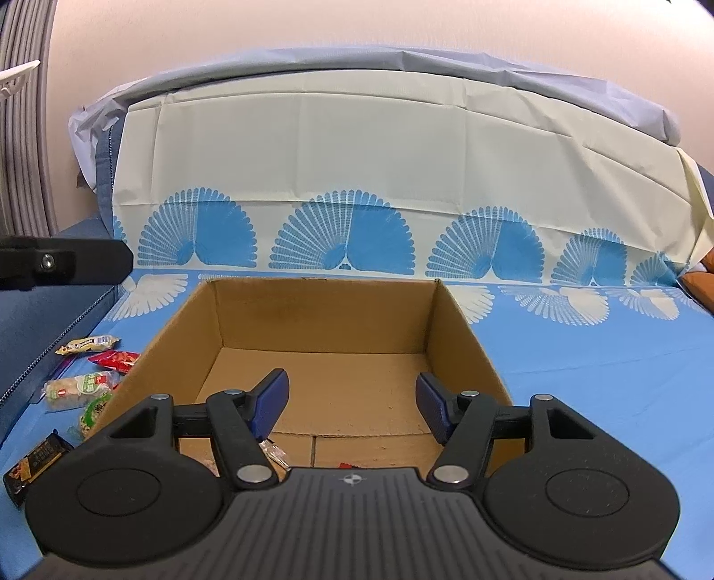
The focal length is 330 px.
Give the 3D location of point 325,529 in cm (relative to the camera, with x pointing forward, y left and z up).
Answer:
(4.3, 0.5, -3.6)

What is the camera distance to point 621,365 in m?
0.402

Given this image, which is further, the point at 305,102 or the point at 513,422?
the point at 305,102

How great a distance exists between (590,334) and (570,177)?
13.79 inches

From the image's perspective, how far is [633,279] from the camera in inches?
25.95

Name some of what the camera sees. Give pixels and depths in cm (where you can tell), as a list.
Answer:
- yellow bar (87, 344): 39.2 cm
- blue patterned cloth (580, 370): 40.3 cm
- clear-wrapped snack (272, 451)
- red packet (114, 359): 37.9 cm
- open cardboard box (326, 312): 38.7 cm
- dark packet (34, 462)

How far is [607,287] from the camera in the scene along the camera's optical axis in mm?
650

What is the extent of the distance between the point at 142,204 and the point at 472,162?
669 millimetres

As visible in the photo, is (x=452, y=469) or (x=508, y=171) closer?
(x=452, y=469)

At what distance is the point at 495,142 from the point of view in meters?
0.569

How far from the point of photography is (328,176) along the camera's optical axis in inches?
22.92

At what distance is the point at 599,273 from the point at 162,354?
0.874 metres

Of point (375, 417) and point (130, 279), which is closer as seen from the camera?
point (375, 417)

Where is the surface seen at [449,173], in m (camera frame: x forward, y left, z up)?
(0.587, -0.180, 0.238)

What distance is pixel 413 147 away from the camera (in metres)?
0.572

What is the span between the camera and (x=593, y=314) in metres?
0.538

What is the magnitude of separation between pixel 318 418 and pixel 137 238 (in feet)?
1.802

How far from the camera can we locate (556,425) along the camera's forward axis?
7.5cm
